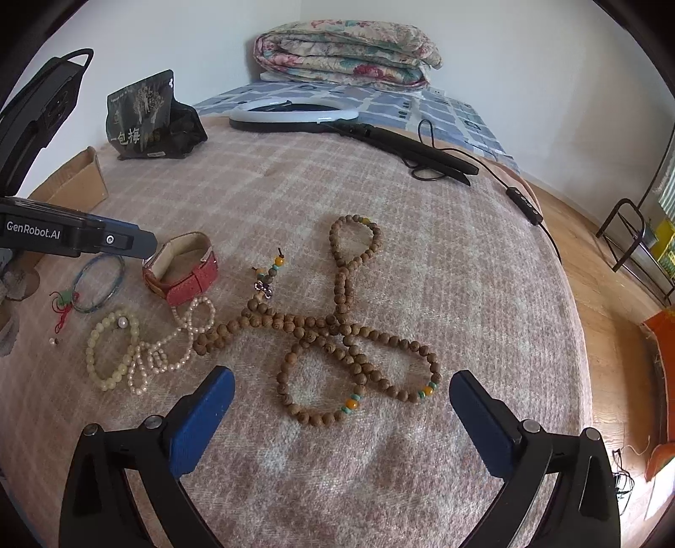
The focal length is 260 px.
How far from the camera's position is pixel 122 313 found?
0.14 metres

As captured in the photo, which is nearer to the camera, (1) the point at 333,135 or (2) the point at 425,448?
(2) the point at 425,448

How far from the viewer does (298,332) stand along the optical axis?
0.15 metres

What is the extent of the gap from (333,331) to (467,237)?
0.16 meters

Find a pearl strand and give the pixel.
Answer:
[169,346]

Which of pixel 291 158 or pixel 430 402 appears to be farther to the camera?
pixel 291 158

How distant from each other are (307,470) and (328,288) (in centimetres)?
11.6

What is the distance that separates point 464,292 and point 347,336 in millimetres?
101

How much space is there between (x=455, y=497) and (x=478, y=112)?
1600mm

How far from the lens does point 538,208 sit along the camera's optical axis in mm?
338

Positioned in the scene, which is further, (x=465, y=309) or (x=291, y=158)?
(x=291, y=158)

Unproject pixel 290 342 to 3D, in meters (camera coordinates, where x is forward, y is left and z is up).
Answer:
(0.152, 0.030, -0.030)

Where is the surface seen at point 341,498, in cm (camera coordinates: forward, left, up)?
(10.2, -0.1, -10.5)

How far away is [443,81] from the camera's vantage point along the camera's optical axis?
959mm

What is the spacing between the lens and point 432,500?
0.328 ft

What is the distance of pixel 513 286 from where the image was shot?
0.625 ft

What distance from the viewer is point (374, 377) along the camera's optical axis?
13.7 centimetres

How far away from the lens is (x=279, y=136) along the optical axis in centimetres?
34.0
